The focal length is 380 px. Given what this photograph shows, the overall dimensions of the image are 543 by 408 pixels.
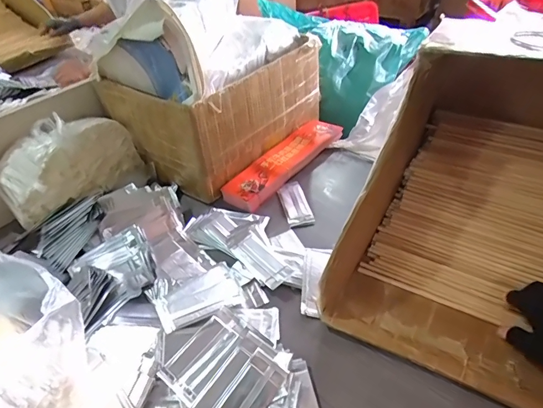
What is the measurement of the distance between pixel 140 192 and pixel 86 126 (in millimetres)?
168

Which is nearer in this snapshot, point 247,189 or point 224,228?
point 224,228

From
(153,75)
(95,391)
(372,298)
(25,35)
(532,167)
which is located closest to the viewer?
(95,391)

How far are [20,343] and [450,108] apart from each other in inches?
31.26

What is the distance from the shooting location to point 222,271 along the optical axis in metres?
0.62

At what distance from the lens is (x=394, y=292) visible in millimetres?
569

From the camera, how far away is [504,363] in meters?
0.47

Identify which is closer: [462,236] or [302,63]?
[462,236]

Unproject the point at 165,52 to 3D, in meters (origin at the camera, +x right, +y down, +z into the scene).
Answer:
(-0.181, -0.258, 0.655)

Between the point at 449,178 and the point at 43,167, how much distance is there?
711mm

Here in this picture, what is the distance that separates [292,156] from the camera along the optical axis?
83.2 centimetres

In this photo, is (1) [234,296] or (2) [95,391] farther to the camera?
(1) [234,296]

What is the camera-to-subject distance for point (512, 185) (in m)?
0.61

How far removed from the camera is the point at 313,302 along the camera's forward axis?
0.56 m

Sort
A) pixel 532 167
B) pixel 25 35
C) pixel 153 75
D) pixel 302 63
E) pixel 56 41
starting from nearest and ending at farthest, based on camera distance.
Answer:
pixel 532 167 → pixel 153 75 → pixel 302 63 → pixel 56 41 → pixel 25 35

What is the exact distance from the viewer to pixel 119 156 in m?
0.81

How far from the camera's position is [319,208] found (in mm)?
742

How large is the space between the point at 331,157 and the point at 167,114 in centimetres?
37.9

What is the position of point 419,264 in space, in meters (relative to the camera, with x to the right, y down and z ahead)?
(0.228, 0.093, 0.592)

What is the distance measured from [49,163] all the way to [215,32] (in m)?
0.43

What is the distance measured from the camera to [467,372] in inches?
18.25

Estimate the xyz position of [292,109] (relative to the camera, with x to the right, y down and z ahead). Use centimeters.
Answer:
(4.7, -21.3, 86.7)

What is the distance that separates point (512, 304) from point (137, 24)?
68.6 centimetres
